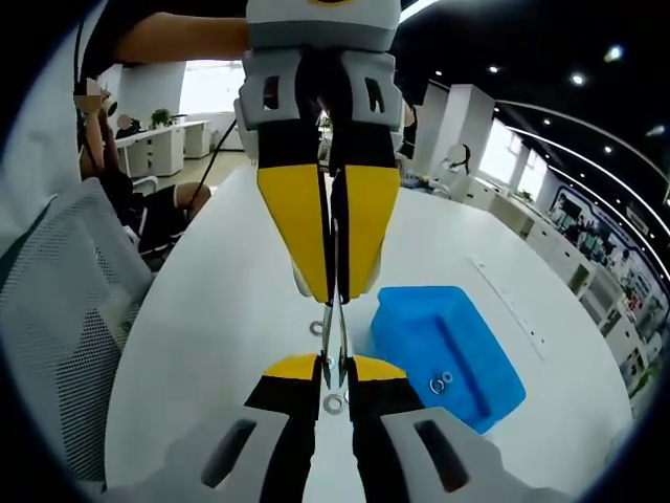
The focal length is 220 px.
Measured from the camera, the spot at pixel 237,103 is 7.2 centimetres away.
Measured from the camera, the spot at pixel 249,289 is 24.6 centimetres away.
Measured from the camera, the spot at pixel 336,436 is 13.4 centimetres away.
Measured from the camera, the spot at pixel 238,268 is 26.9 centimetres away.
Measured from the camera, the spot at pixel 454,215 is 70.0 centimetres away.
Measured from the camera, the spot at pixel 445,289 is 24.3 centimetres away.
